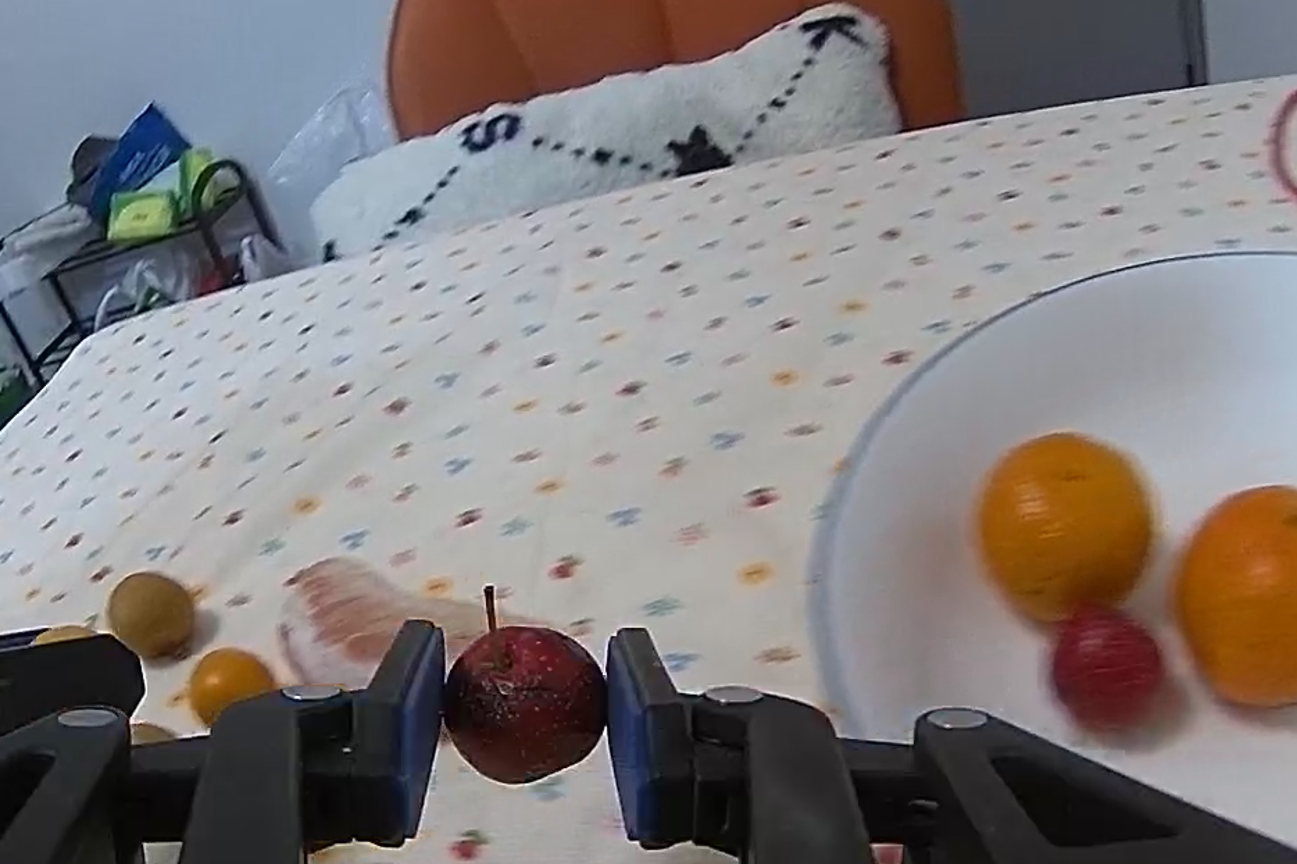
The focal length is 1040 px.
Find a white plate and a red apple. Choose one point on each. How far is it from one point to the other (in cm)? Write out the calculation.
White plate: pixel (1247, 377), depth ≈ 21.9 cm
Red apple: pixel (521, 702), depth ≈ 12.5 cm
Gap in the image plane ≈ 18.9 cm
Depth gap = 21.9 - 12.5 = 9.4 cm
Straight-line distance = √(gap in the image plane² + depth gap²) = √(18.9² + 9.4²) = 21.1 cm
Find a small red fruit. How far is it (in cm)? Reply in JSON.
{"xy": [1108, 671], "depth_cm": 16.2}
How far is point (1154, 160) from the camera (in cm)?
36.7
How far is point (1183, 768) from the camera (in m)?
0.159
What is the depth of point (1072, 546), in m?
0.182
